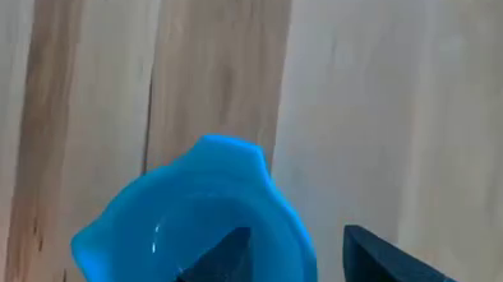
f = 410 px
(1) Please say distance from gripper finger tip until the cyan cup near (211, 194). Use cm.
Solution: Approx. 2.9 cm
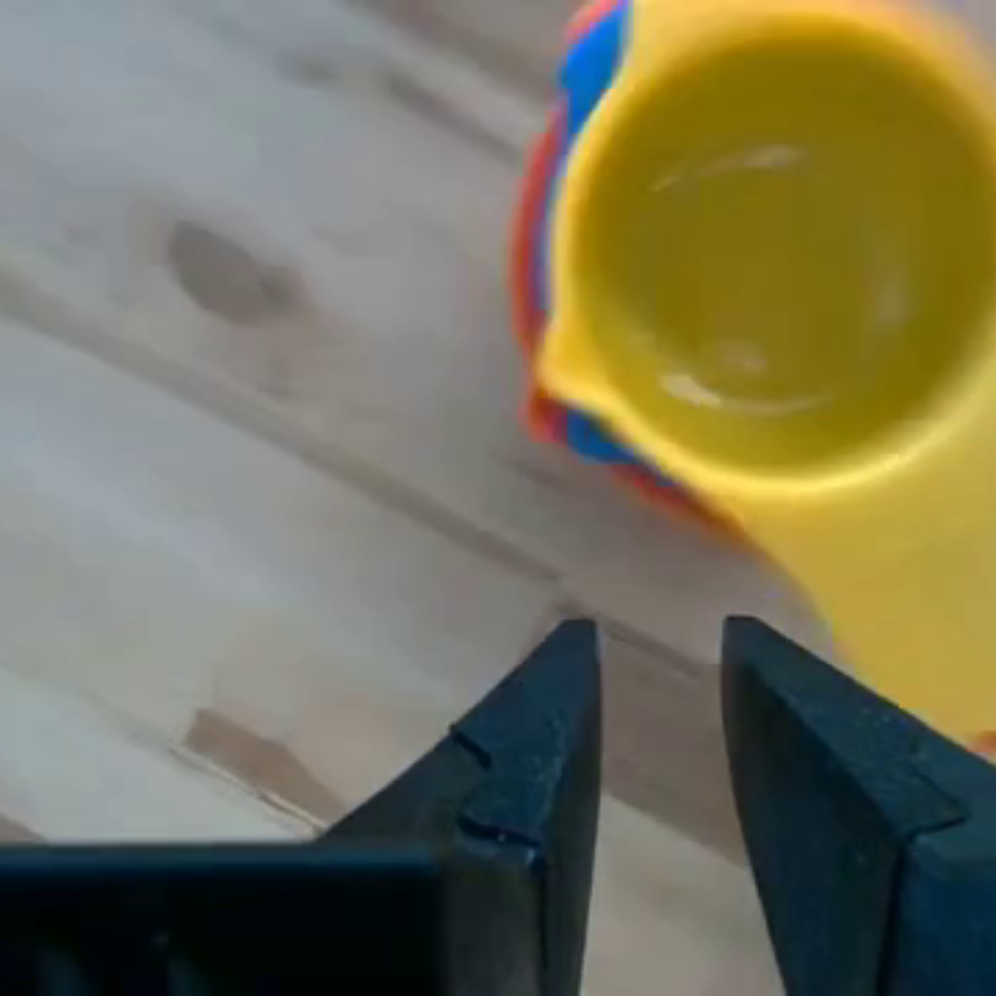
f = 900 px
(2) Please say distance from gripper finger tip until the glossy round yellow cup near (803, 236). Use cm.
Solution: Approx. 8.8 cm
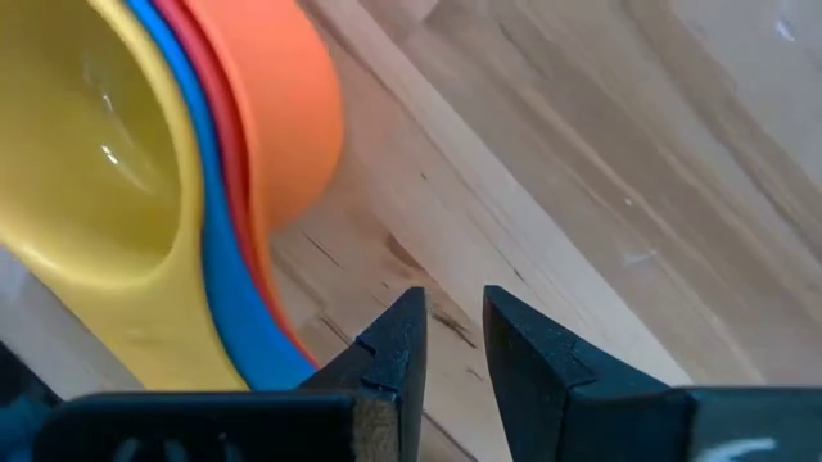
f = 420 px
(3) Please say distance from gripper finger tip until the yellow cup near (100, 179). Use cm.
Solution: Approx. 10.4 cm
